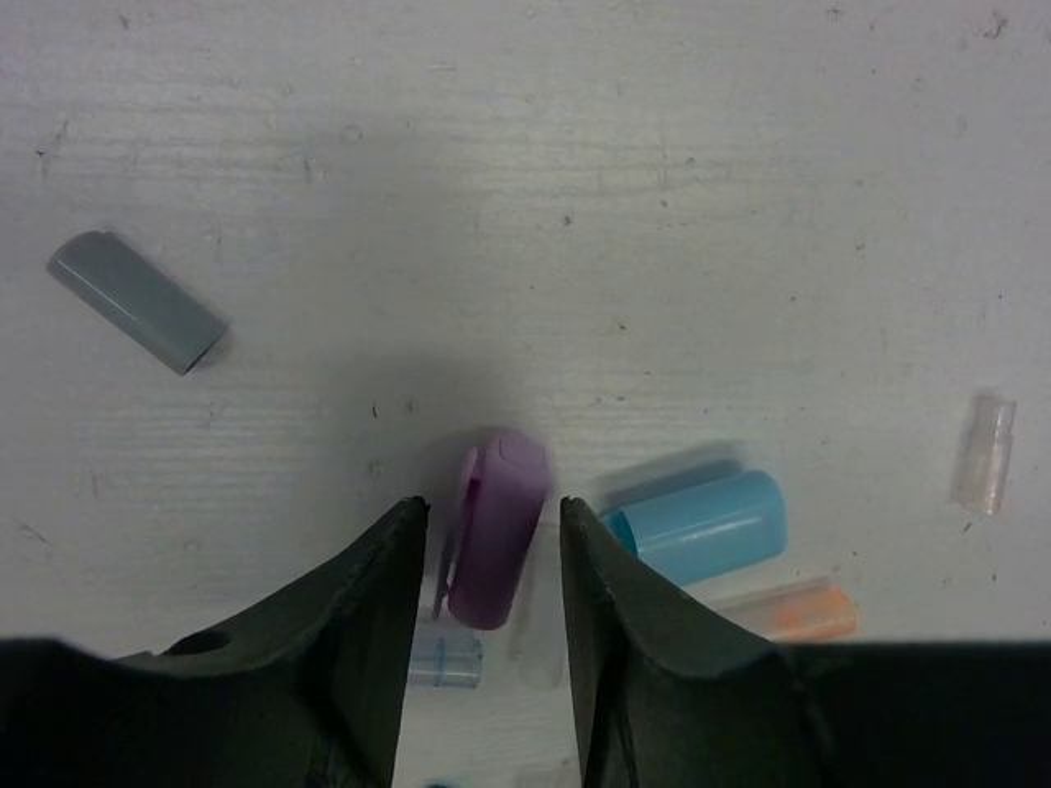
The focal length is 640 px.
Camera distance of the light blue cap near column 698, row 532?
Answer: 15.4 cm.
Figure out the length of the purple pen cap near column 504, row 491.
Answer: 4.4 cm.
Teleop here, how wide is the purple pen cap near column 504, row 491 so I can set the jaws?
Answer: 1.7 cm.
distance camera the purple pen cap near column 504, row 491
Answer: 13.6 cm.
